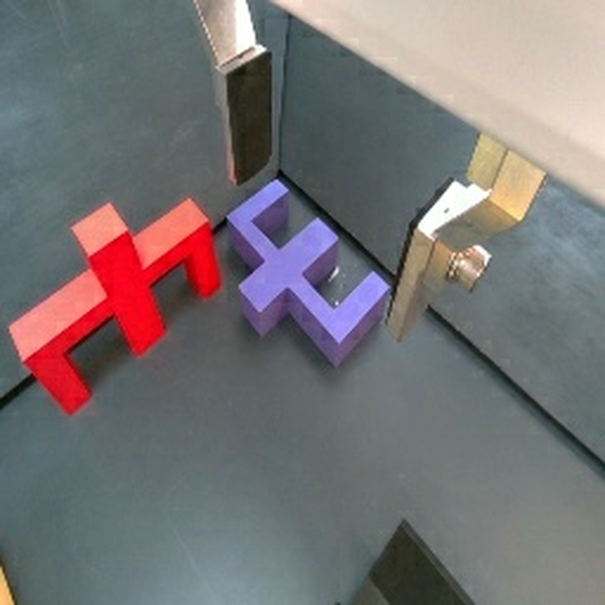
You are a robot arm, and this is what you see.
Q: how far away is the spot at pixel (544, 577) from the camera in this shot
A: 0.254 meters from the camera.
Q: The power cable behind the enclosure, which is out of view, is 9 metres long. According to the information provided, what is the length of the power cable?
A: 9 metres
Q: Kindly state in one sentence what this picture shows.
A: The picture shows a robotic gripper near two coloured, geometric blocks on a dark grey surface.
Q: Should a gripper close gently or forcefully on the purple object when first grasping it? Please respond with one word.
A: Gently
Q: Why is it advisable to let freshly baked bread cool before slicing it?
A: Cooling allows the crumb to set, so the bread slices cleanly without becoming gummy.
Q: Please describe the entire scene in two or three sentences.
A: Two angular blocks, one red and one purple, rest near the corner of a dark grey enclosure. Both have three prongs and a bar joining them. Metallic gripper fingers extend into view from above and from the right, beneath a pale surface at the top right.
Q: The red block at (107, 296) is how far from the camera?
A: Roughly 0.279 meters.
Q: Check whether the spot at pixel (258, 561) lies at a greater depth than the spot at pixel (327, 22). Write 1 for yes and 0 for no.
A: 1
